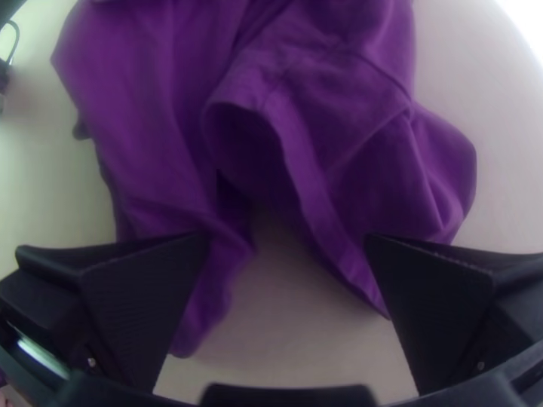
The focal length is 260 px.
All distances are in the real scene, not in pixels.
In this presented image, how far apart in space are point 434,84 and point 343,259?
158 millimetres

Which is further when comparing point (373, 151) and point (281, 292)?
point (281, 292)

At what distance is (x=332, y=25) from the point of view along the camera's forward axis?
8.3 centimetres

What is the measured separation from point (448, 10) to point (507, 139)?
14.5cm

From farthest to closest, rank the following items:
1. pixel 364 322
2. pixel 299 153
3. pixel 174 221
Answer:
pixel 364 322, pixel 174 221, pixel 299 153

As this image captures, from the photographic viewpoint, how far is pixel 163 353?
76mm

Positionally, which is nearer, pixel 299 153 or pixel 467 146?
pixel 299 153

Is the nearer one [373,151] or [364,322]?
[373,151]

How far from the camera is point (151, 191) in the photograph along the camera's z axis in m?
0.10

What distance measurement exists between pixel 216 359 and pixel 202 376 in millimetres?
22

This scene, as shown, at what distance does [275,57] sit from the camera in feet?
0.26

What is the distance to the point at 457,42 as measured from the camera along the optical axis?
0.16m

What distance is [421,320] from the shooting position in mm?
66

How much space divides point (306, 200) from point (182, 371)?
0.16 metres

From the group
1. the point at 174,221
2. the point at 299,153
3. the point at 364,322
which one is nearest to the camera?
the point at 299,153

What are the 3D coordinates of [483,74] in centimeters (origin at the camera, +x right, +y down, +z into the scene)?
(19.4, -11.3, 15.5)

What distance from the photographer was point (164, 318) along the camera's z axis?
0.08 metres

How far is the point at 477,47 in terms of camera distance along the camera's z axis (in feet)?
0.52

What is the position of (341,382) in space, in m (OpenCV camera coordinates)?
(0.046, 0.131, 0.149)

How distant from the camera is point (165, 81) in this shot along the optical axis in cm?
9.5

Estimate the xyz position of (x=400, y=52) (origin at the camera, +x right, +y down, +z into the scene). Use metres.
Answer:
(0.047, -0.055, 0.075)

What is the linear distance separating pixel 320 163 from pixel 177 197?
5.7 cm

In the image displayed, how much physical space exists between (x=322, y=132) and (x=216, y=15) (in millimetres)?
75
